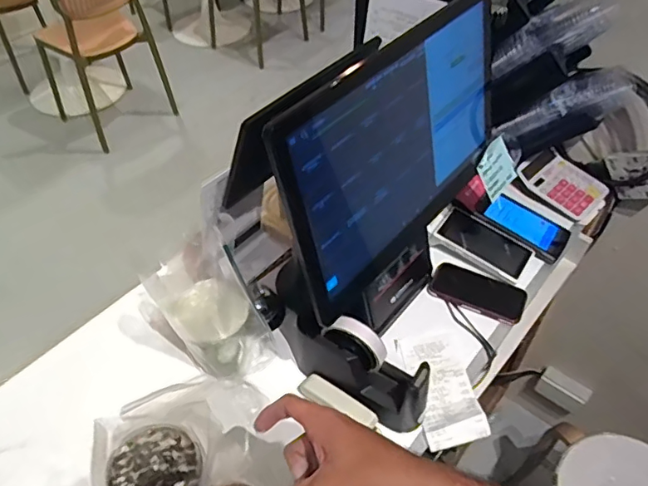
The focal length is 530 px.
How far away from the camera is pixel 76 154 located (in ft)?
6.935

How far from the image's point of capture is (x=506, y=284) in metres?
0.809

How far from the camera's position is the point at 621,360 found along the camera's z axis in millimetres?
1197

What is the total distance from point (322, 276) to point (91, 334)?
1.363 feet

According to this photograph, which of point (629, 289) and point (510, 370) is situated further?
point (510, 370)

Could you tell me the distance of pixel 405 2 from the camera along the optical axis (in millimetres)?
824

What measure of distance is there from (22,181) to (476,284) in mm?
1829

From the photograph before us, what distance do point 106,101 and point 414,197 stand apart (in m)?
2.129

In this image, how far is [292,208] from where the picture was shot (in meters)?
0.474

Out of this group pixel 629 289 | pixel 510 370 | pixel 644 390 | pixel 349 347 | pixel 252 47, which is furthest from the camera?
pixel 252 47

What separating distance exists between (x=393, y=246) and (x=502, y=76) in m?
0.381

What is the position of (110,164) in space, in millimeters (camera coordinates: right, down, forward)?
(-828, -301, 2060)

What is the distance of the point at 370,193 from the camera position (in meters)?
0.558

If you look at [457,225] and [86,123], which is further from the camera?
[86,123]

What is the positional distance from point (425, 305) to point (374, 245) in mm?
260

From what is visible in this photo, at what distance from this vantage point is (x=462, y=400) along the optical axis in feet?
2.249

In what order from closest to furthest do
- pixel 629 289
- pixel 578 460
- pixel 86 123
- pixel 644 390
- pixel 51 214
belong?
pixel 578 460 < pixel 629 289 < pixel 644 390 < pixel 51 214 < pixel 86 123

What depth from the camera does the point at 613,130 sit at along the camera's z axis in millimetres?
900

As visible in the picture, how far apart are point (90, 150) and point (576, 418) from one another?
194.9cm

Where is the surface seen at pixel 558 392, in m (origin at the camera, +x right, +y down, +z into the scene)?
(0.595, 0.379, 1.326)

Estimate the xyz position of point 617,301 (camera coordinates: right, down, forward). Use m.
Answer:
(0.623, 0.124, 1.114)

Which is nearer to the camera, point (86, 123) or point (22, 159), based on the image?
point (22, 159)

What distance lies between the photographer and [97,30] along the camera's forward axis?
76.84 inches
